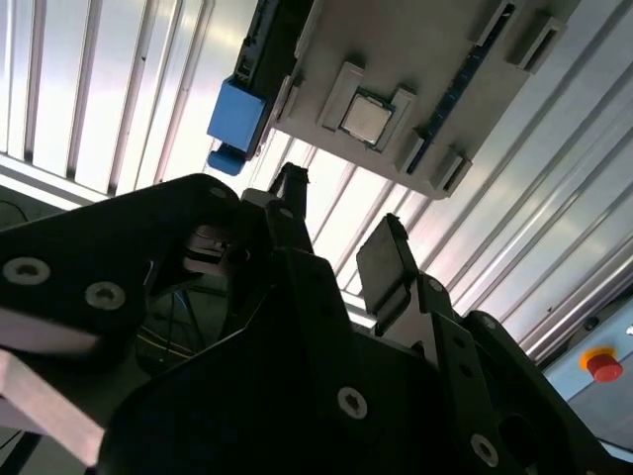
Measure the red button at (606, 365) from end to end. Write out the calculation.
Physical size ≈ 2.8 cm
Endpoints: (594, 378), (614, 358)
Size in pixels = √((614 - 594)² + (378 - 358)²) = 28 px
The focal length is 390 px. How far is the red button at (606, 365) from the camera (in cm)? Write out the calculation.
Distance from the camera = focal length · physical size / size in pixels = 390 · 2.8 / 28 = 39.0 cm
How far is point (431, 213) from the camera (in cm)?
38.0
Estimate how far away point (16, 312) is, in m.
0.058
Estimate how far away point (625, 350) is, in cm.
40.5
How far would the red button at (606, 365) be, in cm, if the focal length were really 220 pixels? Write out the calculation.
Distance from the camera = focal length · physical size / size in pixels = 220 · 2.8 / 28 = 22.0 cm
